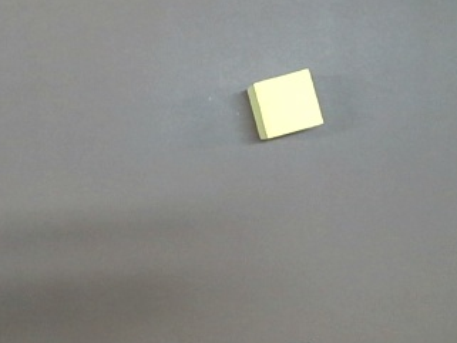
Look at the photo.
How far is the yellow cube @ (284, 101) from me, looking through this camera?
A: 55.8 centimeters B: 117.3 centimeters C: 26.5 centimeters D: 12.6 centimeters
A

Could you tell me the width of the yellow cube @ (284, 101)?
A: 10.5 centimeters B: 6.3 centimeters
B

